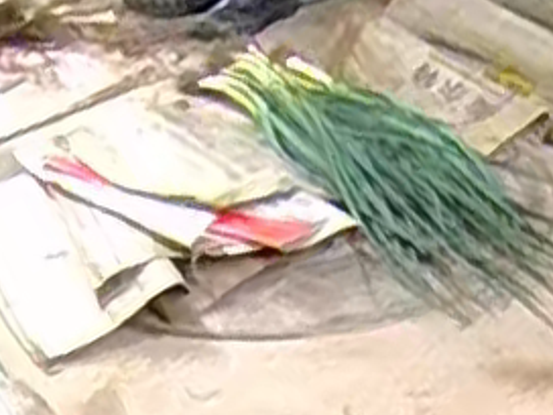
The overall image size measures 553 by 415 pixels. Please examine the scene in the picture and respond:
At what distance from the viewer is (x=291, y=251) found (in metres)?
1.595

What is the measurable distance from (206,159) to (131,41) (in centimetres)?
94.0

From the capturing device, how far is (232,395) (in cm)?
136.5

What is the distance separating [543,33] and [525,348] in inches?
27.17

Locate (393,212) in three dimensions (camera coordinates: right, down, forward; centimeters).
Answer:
(15.6, 0.7, 167.9)

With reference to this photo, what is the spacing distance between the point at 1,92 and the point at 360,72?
664mm

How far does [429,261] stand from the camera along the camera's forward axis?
62.02 inches

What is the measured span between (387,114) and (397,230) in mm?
310

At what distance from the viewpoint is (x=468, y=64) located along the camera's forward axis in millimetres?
1930

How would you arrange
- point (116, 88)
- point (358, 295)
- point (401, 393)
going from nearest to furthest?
point (401, 393)
point (358, 295)
point (116, 88)

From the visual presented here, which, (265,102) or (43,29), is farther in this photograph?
(43,29)

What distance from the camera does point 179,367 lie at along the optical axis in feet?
4.706

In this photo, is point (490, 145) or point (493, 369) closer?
point (493, 369)

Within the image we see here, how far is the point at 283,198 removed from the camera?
1680mm

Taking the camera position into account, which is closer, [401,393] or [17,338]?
[401,393]

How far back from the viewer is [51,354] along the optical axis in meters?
1.524

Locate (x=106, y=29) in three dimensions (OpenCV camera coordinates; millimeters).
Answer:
(-356, -374, 2672)

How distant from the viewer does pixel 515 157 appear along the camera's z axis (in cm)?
183.9

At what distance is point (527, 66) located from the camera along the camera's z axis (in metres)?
1.900

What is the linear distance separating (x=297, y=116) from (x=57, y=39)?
33.96 inches

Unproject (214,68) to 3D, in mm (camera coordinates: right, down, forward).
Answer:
(-109, -245, 2221)

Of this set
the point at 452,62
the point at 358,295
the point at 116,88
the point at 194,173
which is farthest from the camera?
the point at 116,88

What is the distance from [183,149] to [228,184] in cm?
15.7
